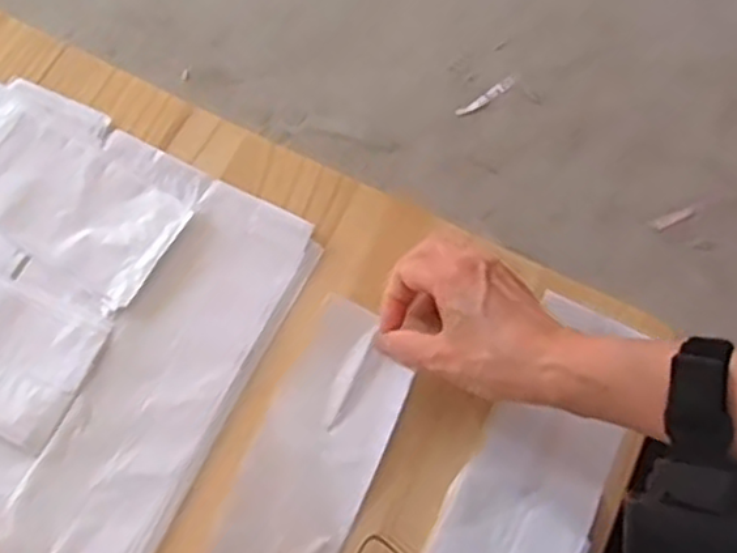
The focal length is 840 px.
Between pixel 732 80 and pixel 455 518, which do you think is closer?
pixel 455 518

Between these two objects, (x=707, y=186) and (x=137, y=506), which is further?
(x=707, y=186)

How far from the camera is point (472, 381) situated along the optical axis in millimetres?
448

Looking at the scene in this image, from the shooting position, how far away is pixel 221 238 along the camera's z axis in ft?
1.768

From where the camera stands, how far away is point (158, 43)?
3.746ft

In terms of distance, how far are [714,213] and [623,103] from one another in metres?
0.177

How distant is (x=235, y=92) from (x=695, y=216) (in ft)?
2.028

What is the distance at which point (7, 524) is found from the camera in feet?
1.584

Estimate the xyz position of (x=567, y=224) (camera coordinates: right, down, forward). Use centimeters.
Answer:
(24.6, -6.7, 105.9)

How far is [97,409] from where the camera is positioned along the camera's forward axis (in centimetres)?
51.0

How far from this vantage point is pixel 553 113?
43.02 inches

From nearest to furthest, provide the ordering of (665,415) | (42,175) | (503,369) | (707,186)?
(665,415) < (503,369) < (42,175) < (707,186)

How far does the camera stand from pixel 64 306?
0.523 m

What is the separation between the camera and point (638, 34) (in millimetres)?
1120

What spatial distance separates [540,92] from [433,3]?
0.186 m

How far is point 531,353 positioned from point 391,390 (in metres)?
0.119

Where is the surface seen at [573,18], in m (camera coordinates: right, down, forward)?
(0.275, -0.347, 1.121)

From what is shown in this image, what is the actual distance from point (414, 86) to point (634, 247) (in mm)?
349

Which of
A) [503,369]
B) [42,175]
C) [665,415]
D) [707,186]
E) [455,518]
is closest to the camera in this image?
[665,415]

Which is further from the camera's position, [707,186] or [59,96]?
[707,186]

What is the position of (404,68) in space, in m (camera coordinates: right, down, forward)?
(0.049, -0.283, 1.128)

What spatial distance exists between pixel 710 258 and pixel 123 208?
2.471 ft

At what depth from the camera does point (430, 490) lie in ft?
1.679
